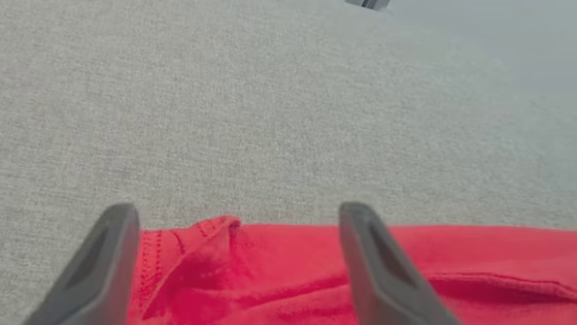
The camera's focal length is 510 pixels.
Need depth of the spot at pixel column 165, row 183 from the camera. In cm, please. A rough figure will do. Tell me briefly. I'd say 21 cm.
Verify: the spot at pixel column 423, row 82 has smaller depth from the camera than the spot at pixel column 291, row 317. No.
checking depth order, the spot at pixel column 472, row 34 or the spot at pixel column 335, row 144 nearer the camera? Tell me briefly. The spot at pixel column 335, row 144 is closest.
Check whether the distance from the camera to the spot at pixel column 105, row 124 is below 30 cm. Yes.
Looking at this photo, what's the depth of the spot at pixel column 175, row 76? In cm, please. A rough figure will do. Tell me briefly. Its depth is about 26 cm.
